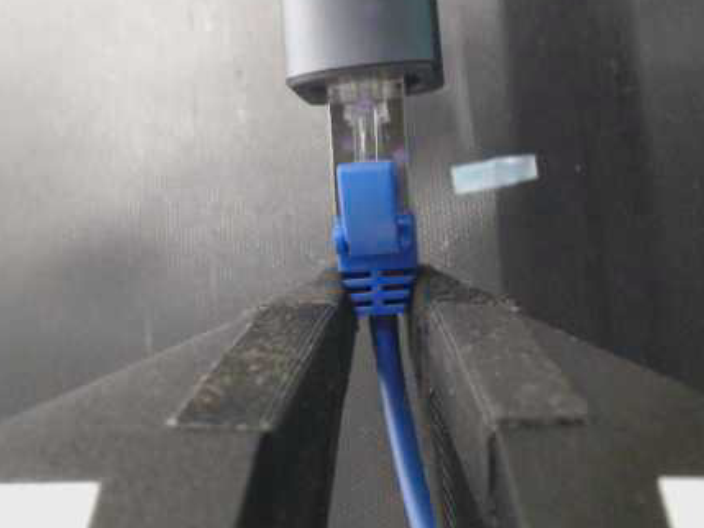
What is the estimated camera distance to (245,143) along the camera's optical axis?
23.8 centimetres

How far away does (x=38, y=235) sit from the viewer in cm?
24.5

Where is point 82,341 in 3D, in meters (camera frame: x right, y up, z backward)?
(-0.059, -0.017, -0.237)

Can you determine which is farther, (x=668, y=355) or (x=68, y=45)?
(x=68, y=45)

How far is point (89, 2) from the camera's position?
25.5 centimetres

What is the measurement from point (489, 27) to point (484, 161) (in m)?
0.030

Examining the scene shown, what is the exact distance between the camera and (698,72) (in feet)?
0.715

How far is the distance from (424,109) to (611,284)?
0.055 m

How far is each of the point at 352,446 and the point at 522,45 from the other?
92 millimetres

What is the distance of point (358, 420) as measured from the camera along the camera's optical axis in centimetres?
21.9

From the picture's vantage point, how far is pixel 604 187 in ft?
0.714

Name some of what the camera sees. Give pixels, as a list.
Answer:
- LAN cable [409, 471]
- clear plug [374, 127]

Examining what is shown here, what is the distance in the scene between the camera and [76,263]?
24.2 cm

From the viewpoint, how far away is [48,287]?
9.52 inches

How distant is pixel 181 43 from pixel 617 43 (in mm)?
98

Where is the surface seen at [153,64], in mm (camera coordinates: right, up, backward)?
(-46, 46, -248)
